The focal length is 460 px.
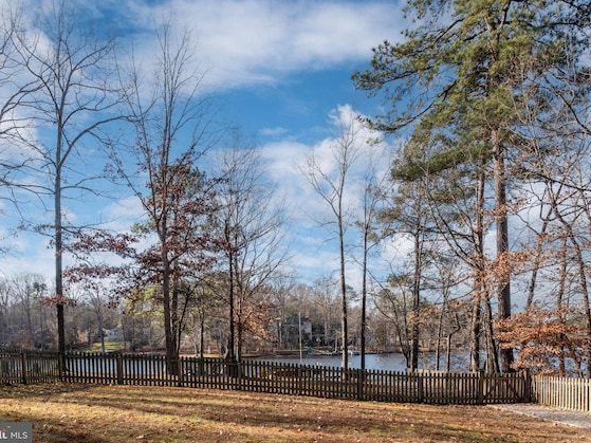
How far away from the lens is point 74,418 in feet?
23.0

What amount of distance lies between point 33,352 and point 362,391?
9.32m

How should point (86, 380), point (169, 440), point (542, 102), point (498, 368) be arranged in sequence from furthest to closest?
1. point (498, 368)
2. point (86, 380)
3. point (542, 102)
4. point (169, 440)

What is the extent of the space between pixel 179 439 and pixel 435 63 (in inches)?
525

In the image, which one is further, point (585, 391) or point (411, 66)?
point (411, 66)

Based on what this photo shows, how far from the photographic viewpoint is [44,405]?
26.8 ft

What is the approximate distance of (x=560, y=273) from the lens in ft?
39.5

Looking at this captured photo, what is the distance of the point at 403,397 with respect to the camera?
531 inches

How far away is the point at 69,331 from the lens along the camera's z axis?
57030 mm

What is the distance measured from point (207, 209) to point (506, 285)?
10.7 metres

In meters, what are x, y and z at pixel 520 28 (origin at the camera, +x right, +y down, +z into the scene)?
(6.52, -5.60, 13.19)

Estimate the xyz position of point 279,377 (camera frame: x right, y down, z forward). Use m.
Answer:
(-0.47, 4.65, 13.59)

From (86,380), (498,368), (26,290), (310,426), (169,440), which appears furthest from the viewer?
(26,290)

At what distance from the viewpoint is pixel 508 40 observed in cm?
1240

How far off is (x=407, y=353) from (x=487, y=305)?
9619mm

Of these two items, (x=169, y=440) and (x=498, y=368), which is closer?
(x=169, y=440)

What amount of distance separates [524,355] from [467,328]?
10716mm

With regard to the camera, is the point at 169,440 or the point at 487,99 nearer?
the point at 169,440

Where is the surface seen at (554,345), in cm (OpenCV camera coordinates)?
(745, 356, 1312)

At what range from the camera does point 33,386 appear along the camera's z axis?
1170 cm

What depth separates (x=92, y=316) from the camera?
69071mm

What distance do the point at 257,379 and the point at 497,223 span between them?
917 cm

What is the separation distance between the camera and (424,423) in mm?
8789
